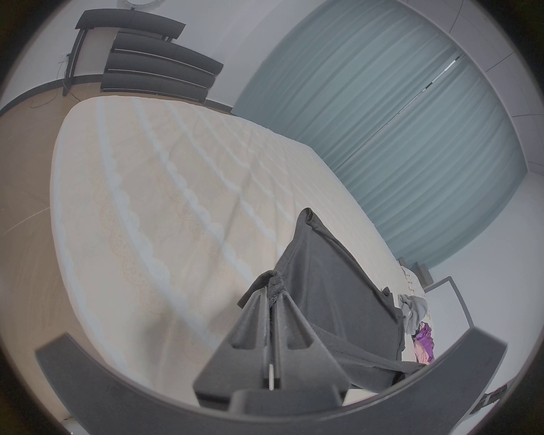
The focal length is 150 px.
(1) Tell me the distance from the viewpoint to the spot at (x=181, y=262). (in cm) A rough figure will do. Leave out the unit.
Solution: 13
(2) Between the spot at (x=247, y=215) and the spot at (x=220, y=129), which is at greater depth?
Solution: spot at (x=220, y=129)
(3) Looking at this photo, would you say the spot at (x=326, y=227) is nearer to the camera than the spot at (x=221, y=309)? Return a boolean.
Solution: false
(4) The spot at (x=214, y=343) and the spot at (x=270, y=167): which one is nearer to the camera?
Solution: spot at (x=214, y=343)
